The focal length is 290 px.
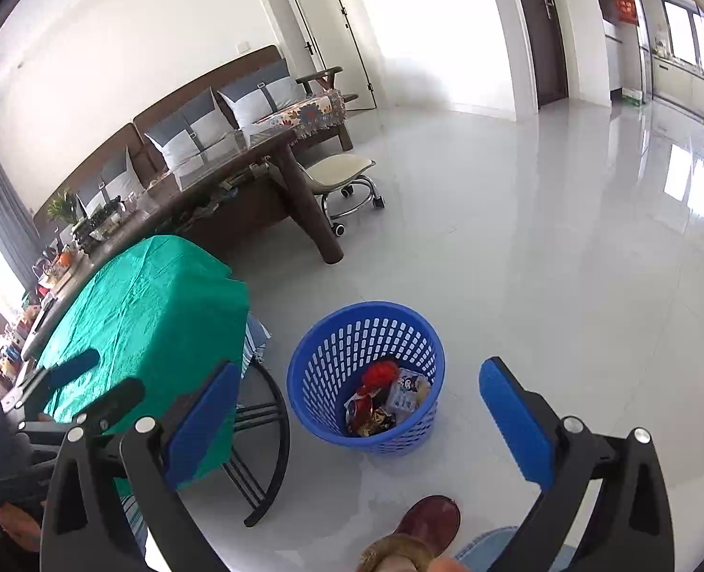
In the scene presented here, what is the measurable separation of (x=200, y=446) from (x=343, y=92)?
11.917ft

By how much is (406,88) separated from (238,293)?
2.710 metres

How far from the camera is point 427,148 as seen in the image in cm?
154.2

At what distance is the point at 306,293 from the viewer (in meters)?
0.959

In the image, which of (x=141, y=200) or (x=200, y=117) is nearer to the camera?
(x=141, y=200)

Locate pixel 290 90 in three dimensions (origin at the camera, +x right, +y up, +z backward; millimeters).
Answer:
(-470, 1466, -1795)

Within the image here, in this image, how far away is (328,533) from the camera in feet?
1.457

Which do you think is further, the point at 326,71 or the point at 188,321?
the point at 326,71

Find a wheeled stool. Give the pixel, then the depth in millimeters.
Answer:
[344,174], 1035 millimeters

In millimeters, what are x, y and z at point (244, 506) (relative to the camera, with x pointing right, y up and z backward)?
(-260, -525, -514)

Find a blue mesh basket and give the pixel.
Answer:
(365, 313)

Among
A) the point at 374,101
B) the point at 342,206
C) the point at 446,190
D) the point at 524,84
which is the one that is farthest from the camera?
the point at 374,101

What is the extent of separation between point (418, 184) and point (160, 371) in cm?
124.8

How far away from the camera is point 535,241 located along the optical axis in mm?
821

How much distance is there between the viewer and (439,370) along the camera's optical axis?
390mm

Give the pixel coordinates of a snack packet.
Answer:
(420,387)

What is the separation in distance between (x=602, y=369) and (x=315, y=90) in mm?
2542

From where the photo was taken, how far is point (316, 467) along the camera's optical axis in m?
0.561

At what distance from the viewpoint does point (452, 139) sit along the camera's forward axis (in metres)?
1.560

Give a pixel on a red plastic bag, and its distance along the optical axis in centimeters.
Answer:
[380, 373], 58.4 centimeters

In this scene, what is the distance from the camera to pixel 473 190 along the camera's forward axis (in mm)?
1113

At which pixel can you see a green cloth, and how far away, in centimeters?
(141, 311), 34.8 centimeters
